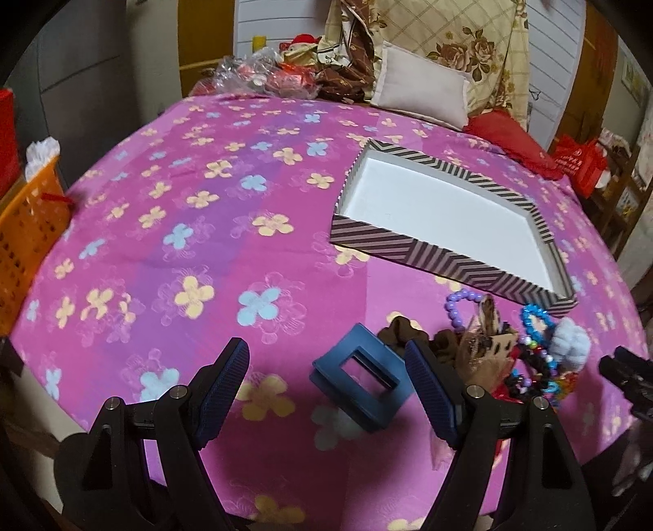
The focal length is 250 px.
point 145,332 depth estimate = 173mm
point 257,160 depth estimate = 349mm
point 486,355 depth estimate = 108mm
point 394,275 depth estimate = 238mm
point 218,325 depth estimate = 188mm
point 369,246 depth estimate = 241mm
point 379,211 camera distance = 294mm
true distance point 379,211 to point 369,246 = 76mm
